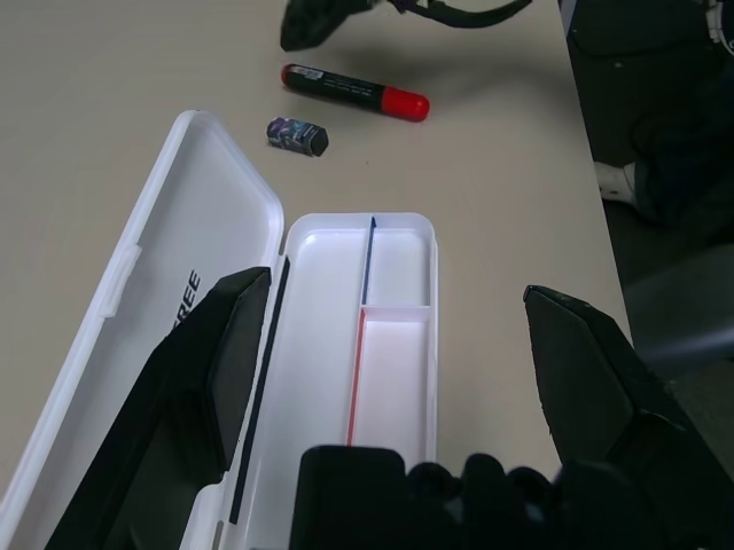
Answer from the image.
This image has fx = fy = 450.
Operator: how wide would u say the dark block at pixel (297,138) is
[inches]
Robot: Approximately 0.9 inches.
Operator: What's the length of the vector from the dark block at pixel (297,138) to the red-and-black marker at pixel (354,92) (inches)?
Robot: Close to 2.3 inches.
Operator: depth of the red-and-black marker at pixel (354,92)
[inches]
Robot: Roughly 13.0 inches.
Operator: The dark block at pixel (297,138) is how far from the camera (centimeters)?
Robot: Around 31.2 centimeters.
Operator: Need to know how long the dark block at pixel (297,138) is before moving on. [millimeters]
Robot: It's 44 millimeters long.
